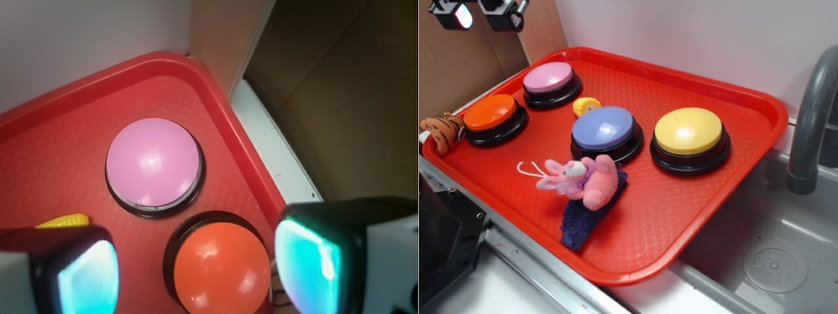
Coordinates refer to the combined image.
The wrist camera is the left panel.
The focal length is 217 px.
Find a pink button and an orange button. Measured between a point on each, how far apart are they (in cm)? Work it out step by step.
Pink button: pixel (152, 163), depth ≈ 16.1 cm
Orange button: pixel (221, 268), depth ≈ 14.7 cm
Gap across the image ≈ 8.7 cm
Depth gap = 16.1 - 14.7 = 1.4 cm
Total distance = √(gap across the image² + depth gap²) = √(8.7² + 1.4²) = 8.8 cm
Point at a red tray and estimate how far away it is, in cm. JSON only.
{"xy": [59, 105], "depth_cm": 19.7}
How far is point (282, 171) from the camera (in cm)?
21.6
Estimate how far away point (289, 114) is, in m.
0.232
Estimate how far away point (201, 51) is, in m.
0.207
